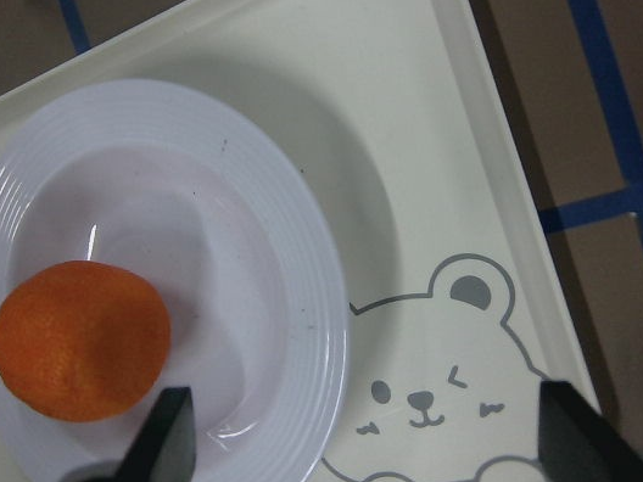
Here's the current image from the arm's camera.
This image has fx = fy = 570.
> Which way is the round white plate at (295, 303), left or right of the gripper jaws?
left
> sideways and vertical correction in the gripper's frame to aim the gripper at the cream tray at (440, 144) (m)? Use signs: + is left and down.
-0.040, -0.069
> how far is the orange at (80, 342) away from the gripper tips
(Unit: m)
0.136
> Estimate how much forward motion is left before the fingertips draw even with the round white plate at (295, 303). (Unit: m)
0.088
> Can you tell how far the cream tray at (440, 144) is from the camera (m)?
0.245
